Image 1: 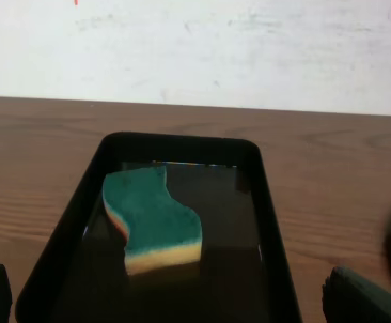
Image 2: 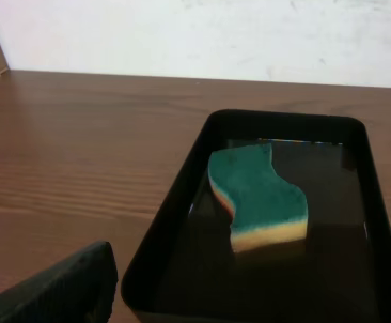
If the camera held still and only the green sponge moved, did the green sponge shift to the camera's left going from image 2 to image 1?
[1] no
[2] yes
[2] yes
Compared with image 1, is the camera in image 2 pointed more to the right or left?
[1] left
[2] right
[1] left
